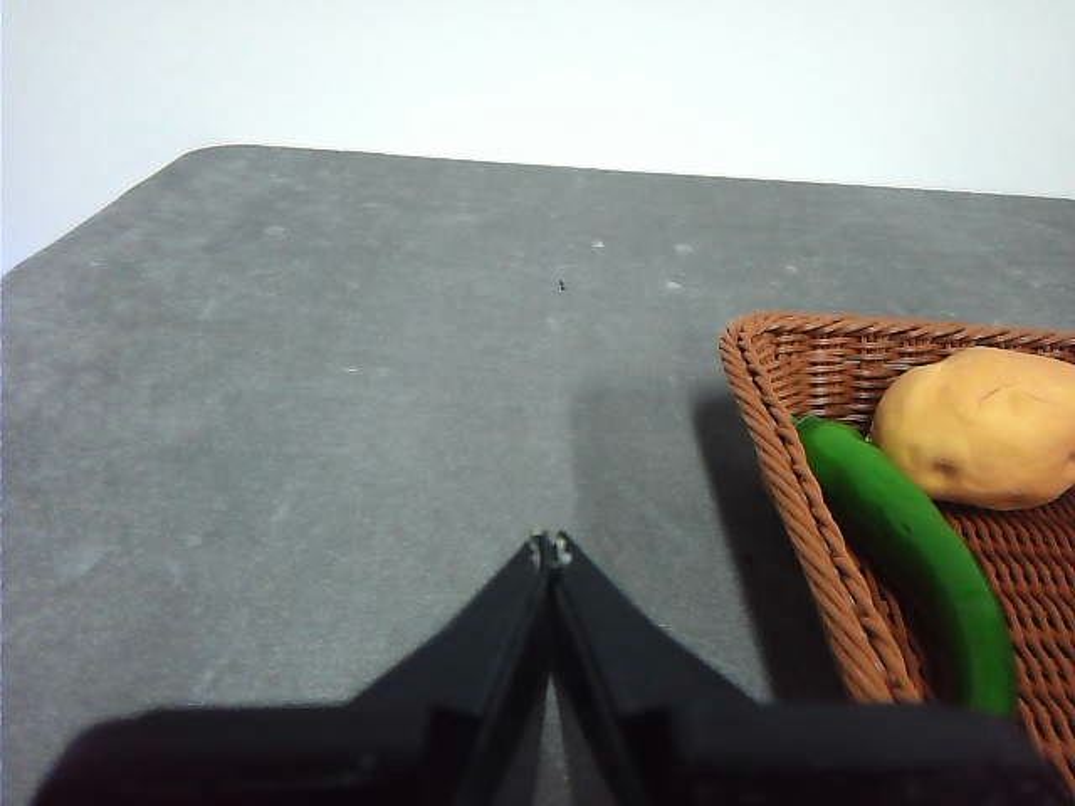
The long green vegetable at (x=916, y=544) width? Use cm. around 2.9 cm
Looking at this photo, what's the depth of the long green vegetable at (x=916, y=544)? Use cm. around 26.6 cm
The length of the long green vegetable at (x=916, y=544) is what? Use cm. around 12.4 cm
